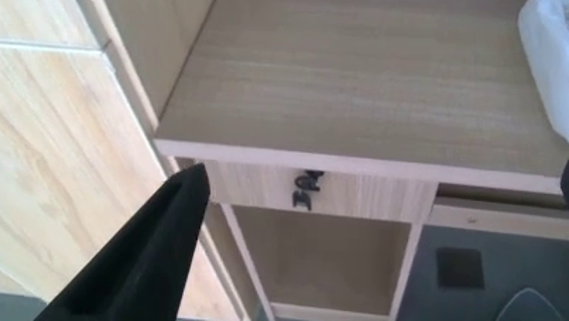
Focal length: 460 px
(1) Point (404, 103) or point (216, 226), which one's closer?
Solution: Point (404, 103)
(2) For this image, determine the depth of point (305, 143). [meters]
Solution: 0.479 m
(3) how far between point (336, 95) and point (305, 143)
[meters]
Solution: 0.076 m
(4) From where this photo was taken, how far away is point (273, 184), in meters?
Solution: 0.544 m
